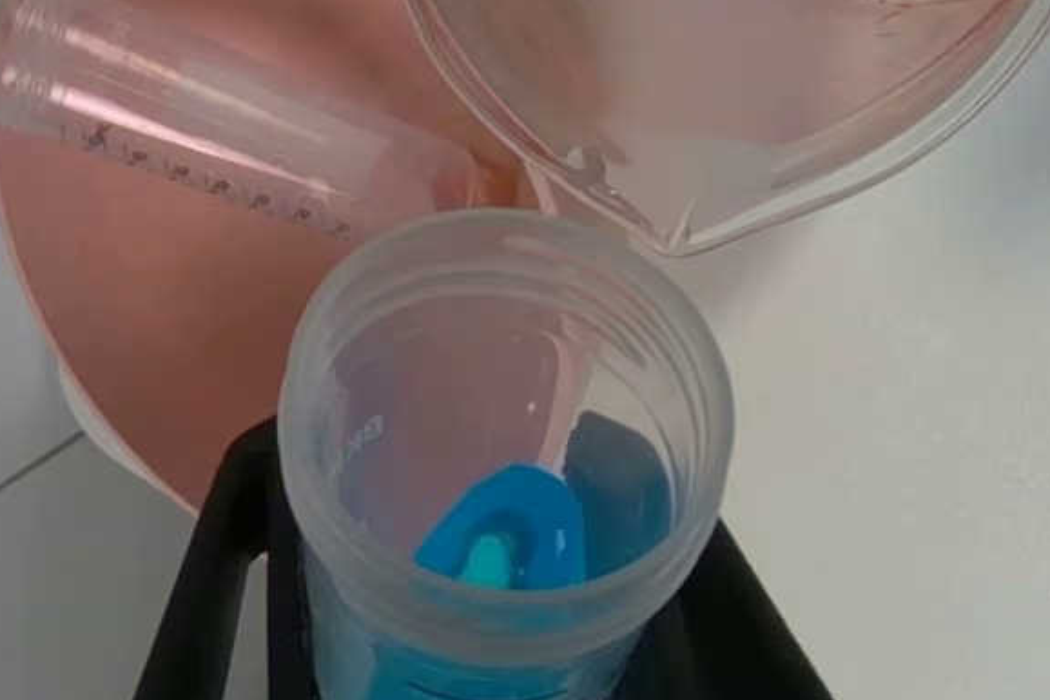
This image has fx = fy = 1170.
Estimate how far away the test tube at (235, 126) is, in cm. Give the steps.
Real span ~ 2.8 cm
Edges: (212, 195), (257, 63)
Span in pixels = sqrt((257 - 212)**2 + (195 - 63)**2) = 139 px
Depth = focal length * real span / span in pixels = 1170 * 2.8 / 139 = 23.6 cm
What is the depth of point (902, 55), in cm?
21.7
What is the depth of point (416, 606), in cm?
9.1
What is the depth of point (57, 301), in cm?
28.7
